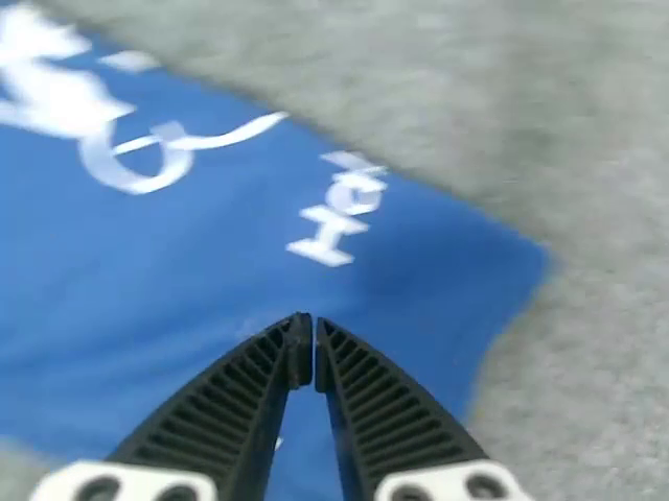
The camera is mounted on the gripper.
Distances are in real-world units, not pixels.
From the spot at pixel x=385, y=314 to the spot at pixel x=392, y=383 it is 89 millimeters.
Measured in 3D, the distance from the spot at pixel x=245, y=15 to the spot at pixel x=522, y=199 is 131 millimeters.
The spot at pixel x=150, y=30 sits 164 millimeters from the camera.
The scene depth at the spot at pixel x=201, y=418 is 90 millimeters.
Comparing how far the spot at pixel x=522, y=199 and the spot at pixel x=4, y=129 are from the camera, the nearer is the spot at pixel x=4, y=129.
